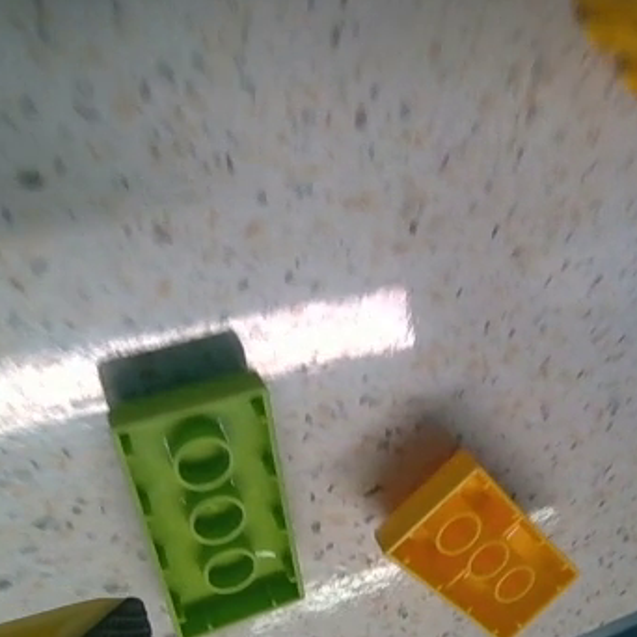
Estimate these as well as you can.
**If this photo were mirrored left-to-right, would the orange brick at pixel (477, 546) then appear to the right of the green brick at pixel (209, 505)?**
No.

**Suppose the green brick at pixel (209, 505) gets nudged to the left in the picture; would it end up more centred?**
No.

